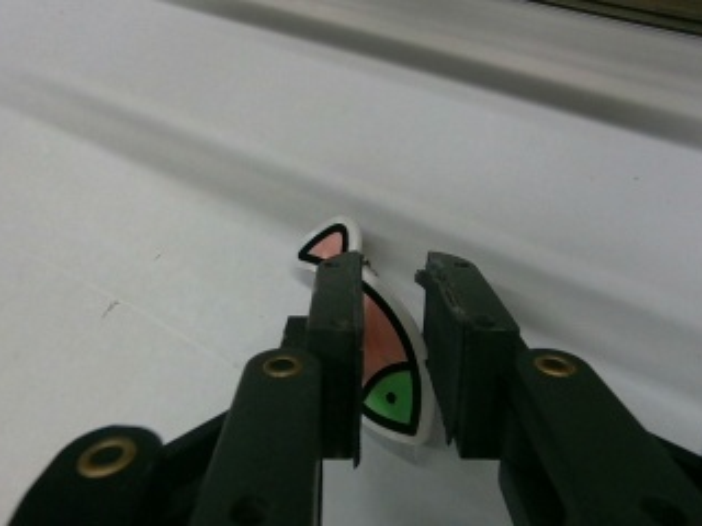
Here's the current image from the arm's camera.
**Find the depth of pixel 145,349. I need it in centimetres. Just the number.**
12.6

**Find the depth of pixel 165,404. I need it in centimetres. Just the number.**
11.9

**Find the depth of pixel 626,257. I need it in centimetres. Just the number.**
12.0

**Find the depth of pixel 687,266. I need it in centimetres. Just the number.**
11.6

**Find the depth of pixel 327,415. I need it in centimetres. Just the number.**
7.2

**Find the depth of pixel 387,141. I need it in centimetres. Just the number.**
14.7

